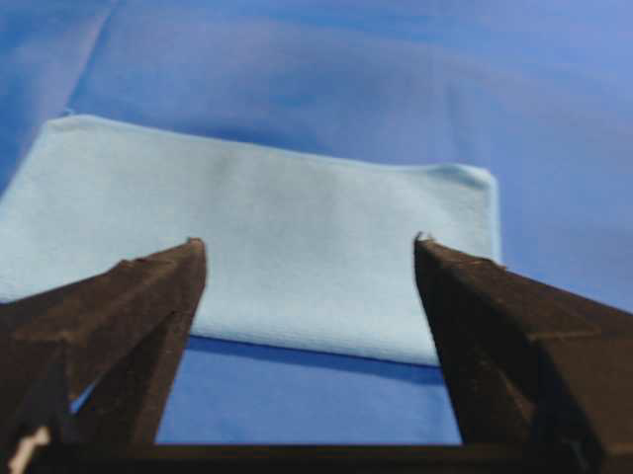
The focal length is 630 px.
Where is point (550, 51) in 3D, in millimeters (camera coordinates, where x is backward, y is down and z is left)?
(-508, -147, -199)

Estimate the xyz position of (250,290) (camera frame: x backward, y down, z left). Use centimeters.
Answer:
(-31.7, 2.9, 2.7)

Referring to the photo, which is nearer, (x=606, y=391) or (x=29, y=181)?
(x=606, y=391)

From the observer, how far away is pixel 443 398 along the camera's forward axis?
312mm

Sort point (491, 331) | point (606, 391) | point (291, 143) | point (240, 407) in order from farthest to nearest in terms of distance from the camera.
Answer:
point (291, 143), point (240, 407), point (491, 331), point (606, 391)

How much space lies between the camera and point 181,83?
1.467 ft

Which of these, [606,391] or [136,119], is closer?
[606,391]

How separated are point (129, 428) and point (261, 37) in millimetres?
418

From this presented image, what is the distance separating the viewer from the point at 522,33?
1.719ft

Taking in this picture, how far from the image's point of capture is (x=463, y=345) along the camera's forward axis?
12.8 cm

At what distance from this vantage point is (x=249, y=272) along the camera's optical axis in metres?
0.326

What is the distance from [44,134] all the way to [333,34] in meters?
0.233

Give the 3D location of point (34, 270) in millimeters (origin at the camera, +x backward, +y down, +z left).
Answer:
(-336, 20, 145)

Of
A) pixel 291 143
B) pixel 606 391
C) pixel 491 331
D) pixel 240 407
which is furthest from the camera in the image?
pixel 291 143

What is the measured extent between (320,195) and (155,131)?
0.405ft

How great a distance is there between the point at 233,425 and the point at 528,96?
32.4cm

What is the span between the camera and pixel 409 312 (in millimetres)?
319

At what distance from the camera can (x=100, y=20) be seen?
1.588 ft

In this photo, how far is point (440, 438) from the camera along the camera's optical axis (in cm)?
29.8

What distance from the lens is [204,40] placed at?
1.572ft

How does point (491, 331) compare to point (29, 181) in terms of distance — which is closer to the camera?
point (491, 331)

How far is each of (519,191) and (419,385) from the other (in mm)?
156

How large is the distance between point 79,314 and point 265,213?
10.42 inches
